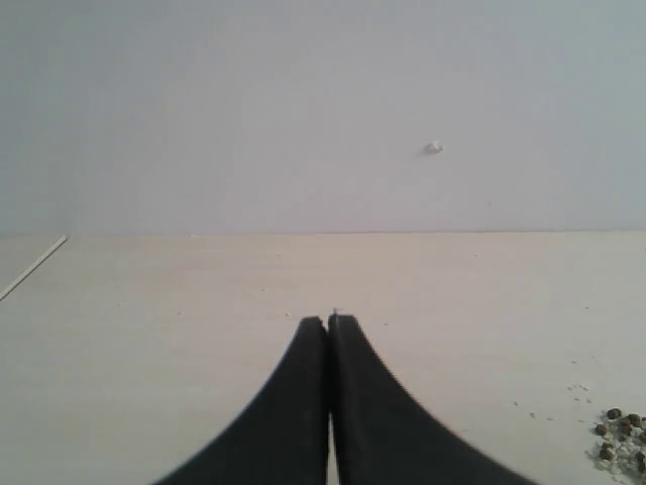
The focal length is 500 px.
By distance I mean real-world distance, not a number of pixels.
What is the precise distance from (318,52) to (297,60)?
0.090 feet

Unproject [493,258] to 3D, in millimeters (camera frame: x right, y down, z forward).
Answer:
(218, 48, 634)

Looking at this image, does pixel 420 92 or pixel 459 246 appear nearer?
pixel 420 92

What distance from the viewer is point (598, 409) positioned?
395 mm

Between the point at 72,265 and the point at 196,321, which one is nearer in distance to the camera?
the point at 196,321

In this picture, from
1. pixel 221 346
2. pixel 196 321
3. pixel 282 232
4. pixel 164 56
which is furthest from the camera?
pixel 282 232

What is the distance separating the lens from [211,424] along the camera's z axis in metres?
0.388

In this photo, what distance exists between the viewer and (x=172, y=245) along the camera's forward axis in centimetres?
69.0

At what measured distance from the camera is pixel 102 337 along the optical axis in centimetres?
49.6

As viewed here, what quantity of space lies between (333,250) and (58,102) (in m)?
0.396

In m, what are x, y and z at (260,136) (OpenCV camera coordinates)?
(-0.079, -0.109, 0.649)

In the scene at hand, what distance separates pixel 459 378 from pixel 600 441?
109 millimetres

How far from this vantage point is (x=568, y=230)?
2.316 ft

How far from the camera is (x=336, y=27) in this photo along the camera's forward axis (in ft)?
1.927

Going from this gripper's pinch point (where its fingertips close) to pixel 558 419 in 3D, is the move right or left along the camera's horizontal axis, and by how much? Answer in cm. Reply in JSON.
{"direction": "right", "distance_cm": 18.1}

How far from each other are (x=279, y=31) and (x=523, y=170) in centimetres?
36.4

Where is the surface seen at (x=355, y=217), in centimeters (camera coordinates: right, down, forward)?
(4.9, -0.3, 70.2)

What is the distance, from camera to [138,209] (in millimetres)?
698

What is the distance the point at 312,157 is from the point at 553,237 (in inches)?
13.73

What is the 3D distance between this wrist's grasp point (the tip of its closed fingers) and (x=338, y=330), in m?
0.016

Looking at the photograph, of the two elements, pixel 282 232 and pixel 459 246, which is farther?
pixel 282 232

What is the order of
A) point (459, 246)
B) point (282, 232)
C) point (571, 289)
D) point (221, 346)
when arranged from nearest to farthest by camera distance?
point (221, 346), point (571, 289), point (459, 246), point (282, 232)

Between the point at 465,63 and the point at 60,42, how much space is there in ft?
1.597

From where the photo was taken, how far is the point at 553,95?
2.040ft

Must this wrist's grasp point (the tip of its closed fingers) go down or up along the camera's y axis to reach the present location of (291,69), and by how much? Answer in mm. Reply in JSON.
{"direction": "up", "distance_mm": 216}

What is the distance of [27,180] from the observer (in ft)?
2.230

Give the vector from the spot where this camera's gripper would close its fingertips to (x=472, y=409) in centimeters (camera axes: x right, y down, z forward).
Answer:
(11.9, 11.9, 27.8)
